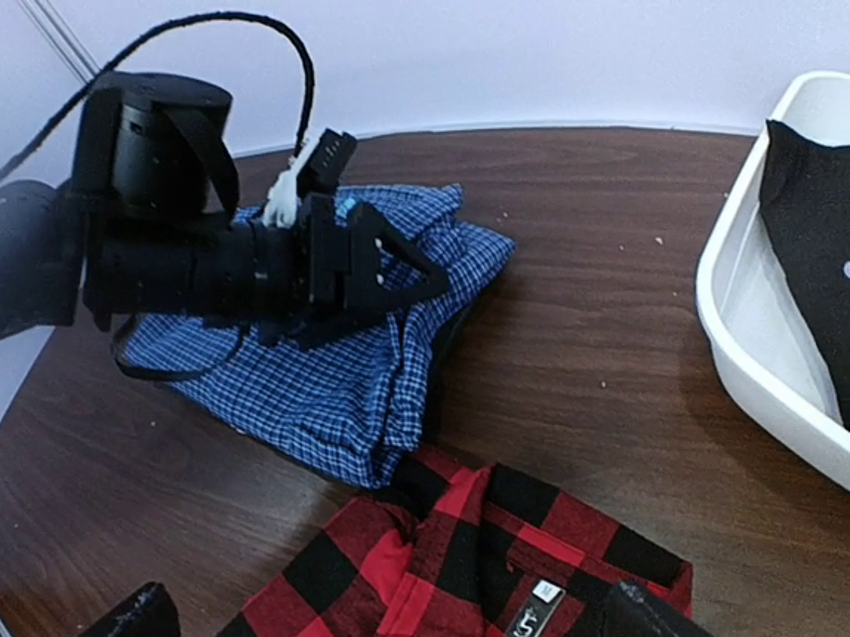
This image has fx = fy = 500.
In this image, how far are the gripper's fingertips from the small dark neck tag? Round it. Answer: The small dark neck tag lies roughly 7 inches from the fingertips.
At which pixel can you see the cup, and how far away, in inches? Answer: I'd need a view that shows the cup, and this one doesn't.
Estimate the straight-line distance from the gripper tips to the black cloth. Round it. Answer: Measured from the fingertips, the black cloth is 14 inches away.
